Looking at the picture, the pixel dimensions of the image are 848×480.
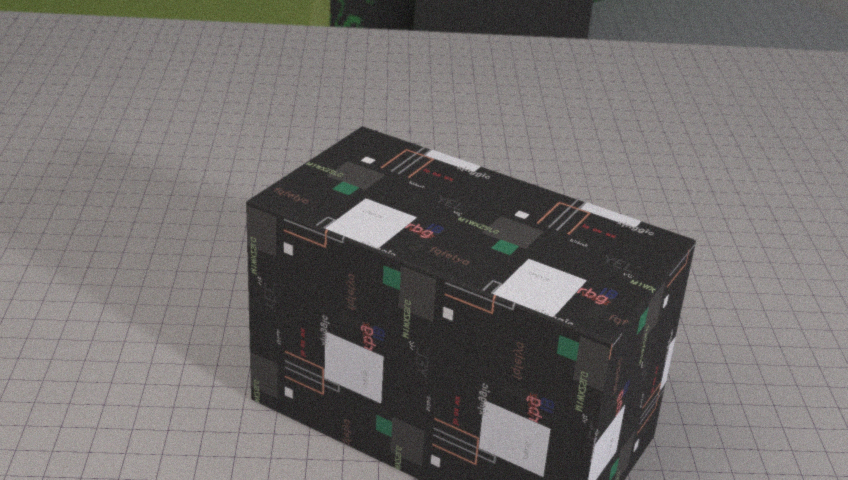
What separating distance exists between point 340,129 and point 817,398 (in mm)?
269

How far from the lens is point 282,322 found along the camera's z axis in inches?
15.44

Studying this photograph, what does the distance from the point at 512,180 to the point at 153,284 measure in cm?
16.3

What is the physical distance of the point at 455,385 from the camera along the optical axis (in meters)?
0.362

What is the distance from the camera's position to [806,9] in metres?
3.358

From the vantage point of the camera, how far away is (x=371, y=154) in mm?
405

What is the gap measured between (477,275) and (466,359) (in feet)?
0.087

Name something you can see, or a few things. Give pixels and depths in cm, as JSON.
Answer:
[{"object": "box", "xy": [459, 315], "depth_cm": 34.9}]

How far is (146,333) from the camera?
17.67 inches

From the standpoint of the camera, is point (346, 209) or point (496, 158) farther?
point (496, 158)

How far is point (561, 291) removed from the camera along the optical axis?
0.343 metres

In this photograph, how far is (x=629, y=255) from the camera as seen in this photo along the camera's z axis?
0.361 meters

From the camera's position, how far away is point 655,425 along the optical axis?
1.347ft

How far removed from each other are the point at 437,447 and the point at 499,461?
0.023 m

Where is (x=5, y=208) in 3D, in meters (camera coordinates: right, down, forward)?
(-0.181, -0.014, 0.517)

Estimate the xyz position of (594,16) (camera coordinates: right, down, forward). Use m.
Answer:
(0.459, -0.602, 3.221)

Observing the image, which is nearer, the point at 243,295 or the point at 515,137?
the point at 243,295

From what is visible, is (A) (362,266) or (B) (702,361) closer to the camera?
(A) (362,266)
